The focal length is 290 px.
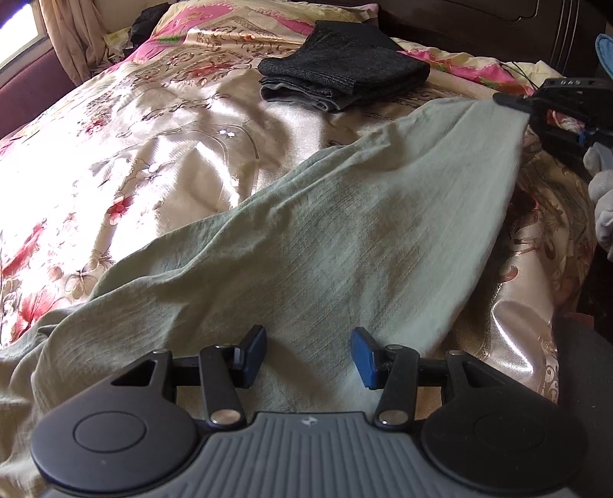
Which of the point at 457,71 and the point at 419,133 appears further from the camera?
the point at 457,71

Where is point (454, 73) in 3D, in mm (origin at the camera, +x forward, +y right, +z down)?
(359, 250, -336)

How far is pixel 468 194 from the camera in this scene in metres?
0.166

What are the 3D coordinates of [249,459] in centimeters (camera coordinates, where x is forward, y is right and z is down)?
(4.7, -1.2, 3.8)

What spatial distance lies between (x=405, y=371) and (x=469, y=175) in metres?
0.152

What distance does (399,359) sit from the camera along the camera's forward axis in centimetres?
9.2

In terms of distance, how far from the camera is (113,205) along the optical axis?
24.7 centimetres

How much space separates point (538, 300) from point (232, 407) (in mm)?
177

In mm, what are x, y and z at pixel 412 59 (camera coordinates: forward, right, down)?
(350, 169, -340)

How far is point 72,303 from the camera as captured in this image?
0.602ft

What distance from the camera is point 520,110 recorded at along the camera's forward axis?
0.569ft

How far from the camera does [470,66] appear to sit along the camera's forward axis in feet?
1.341

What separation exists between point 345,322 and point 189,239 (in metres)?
0.116

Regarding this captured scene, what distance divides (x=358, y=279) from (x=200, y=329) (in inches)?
3.62

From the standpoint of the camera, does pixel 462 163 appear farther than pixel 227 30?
No

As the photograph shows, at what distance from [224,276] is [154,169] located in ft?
0.670

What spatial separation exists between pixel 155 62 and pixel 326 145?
624 mm

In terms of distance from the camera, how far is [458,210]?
0.167 metres

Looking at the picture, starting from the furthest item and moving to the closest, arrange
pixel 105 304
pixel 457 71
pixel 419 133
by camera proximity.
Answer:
pixel 457 71 → pixel 419 133 → pixel 105 304

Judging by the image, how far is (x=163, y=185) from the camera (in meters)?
0.253

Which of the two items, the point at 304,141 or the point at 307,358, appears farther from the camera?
the point at 304,141

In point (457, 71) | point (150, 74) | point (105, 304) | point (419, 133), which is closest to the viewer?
point (105, 304)

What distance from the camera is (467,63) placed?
416mm
